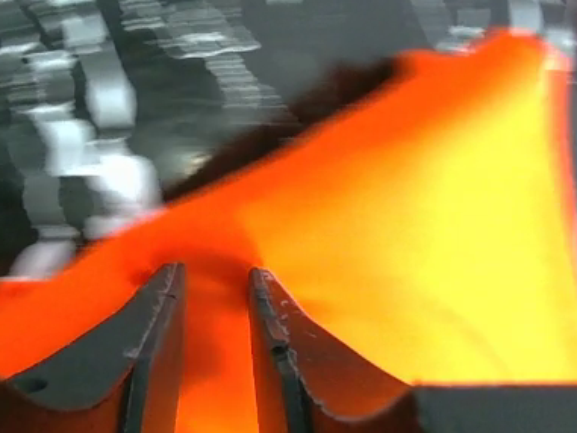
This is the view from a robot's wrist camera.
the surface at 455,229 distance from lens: 7 inches.
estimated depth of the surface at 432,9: 8 inches.
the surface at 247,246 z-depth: 6 inches.
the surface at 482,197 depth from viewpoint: 7 inches.
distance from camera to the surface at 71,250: 5 inches.
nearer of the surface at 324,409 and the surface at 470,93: The surface at 324,409.
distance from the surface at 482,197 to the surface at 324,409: 5 inches.
